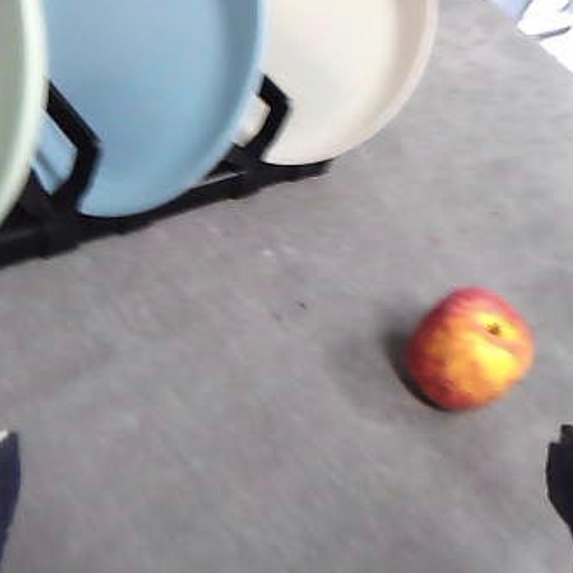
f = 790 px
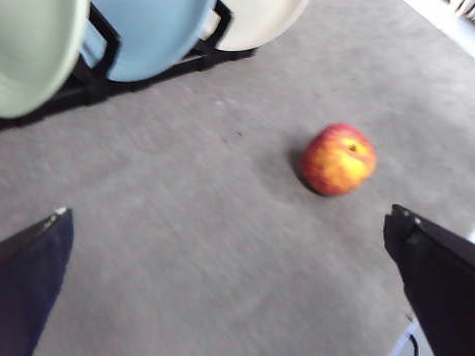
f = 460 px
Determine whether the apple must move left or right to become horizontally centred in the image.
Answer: left
